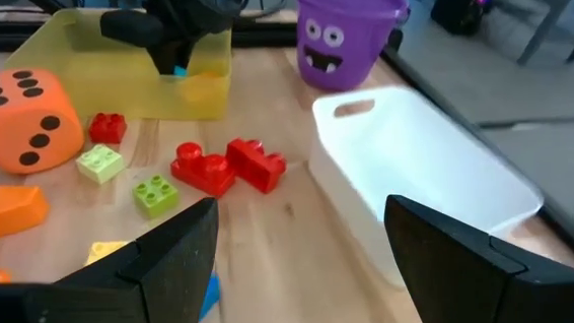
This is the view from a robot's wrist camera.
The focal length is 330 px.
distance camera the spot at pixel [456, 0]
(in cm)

319.9 cm from the camera.

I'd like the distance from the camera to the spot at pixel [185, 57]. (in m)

Looks like 0.450 m.

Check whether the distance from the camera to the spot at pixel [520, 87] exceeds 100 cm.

Yes.

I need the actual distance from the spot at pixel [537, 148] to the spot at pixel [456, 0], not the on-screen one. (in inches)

About 74.7 in.

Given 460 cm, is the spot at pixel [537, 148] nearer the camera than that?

Yes.

